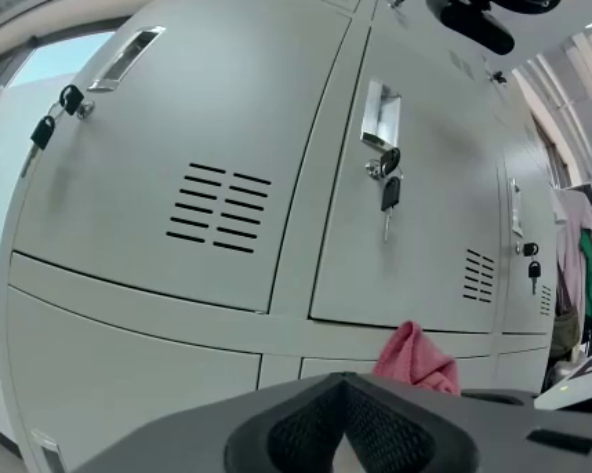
How far is the lockers at (x=170, y=174) from me, looking through this camera?
Answer: 15.6 cm.
distance from camera to the cloth at (x=414, y=359)?
Answer: It's 13.2 cm away.
Not the pixel distance, the real one: how far is the spot at (x=307, y=270) from the spot at (x=387, y=170)?
Answer: They're about 10.4 cm apart.
depth of the spot at (x=387, y=170)
Answer: Maybe 15.8 cm.
Depth of the spot at (x=307, y=270) from the viewer?
Answer: 15.7 cm from the camera.
For this image, determine the depth of the spot at (x=326, y=392).
Answer: Roughly 7.7 cm.
What's the 3D distance the spot at (x=391, y=313) to the lockers at (x=170, y=174)?
Answer: Somewhere around 21.4 cm.
